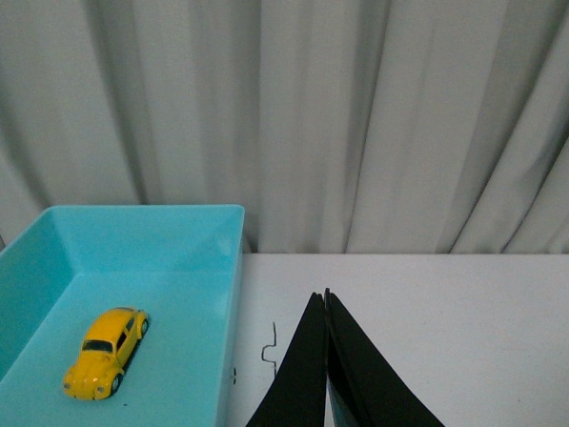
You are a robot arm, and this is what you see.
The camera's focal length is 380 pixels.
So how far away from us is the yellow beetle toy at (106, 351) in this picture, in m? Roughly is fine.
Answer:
0.35
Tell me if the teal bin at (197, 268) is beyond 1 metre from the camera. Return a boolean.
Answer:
false
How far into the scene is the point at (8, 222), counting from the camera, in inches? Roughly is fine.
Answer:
20
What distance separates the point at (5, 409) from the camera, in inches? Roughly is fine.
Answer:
14
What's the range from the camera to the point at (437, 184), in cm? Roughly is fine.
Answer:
47
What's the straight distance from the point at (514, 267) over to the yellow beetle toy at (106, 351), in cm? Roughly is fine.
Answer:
52
